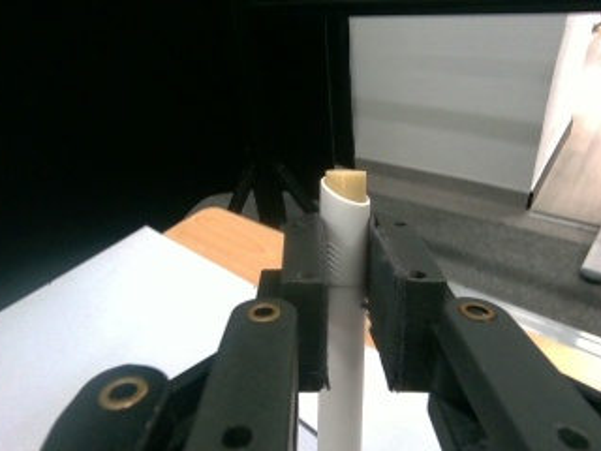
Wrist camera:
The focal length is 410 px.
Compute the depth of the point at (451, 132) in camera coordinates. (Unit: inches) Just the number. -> 60.1
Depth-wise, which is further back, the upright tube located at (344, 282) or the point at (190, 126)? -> point at (190, 126)
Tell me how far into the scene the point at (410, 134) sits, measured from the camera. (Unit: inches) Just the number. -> 64.6
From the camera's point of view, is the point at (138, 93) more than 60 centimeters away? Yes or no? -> Yes.
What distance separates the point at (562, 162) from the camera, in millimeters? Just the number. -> 1722
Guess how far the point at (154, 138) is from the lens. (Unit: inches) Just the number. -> 39.9
